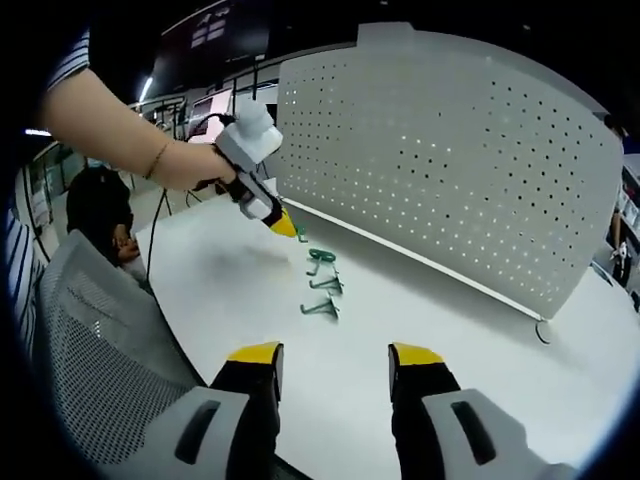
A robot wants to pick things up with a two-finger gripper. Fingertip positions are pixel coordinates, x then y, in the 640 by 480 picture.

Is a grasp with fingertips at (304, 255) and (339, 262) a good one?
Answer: Yes

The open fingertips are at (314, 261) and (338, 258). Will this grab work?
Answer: No

